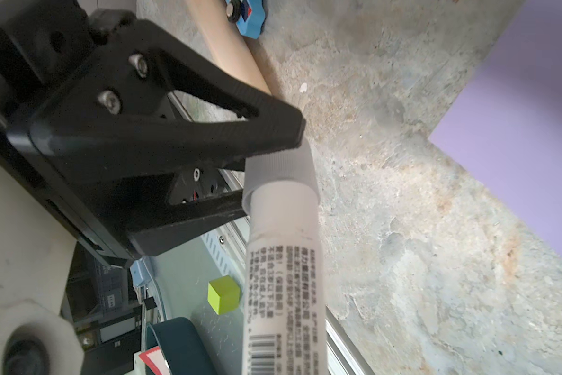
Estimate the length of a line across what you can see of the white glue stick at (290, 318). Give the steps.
True size: about 2.2 cm
Endpoints: (245, 318), (324, 318)
Size in the image = 324 - 245 = 79 px
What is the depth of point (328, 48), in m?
0.226
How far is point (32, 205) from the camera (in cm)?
11.6
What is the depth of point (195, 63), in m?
0.120
